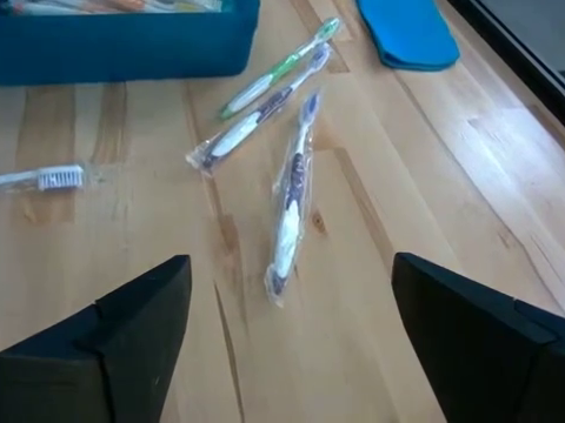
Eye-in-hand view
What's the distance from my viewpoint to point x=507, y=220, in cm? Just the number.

31.0

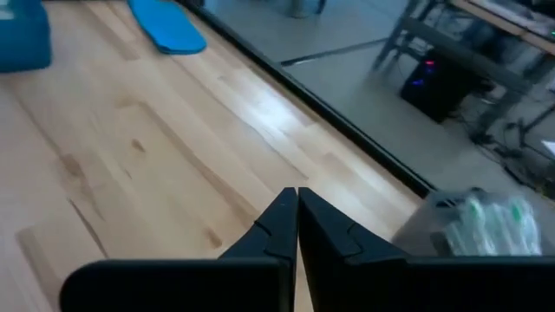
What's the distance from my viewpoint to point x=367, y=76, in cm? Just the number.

270.0

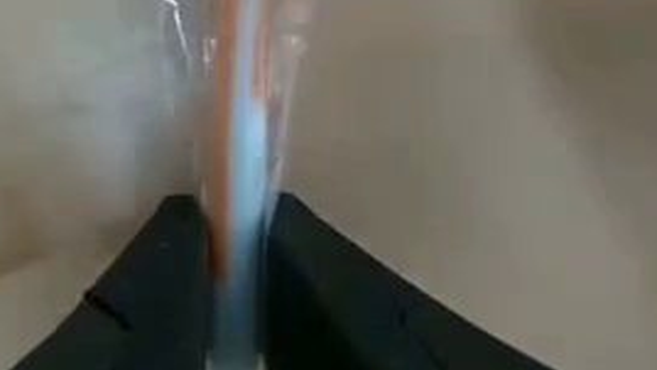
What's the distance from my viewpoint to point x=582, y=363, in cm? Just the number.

11.4

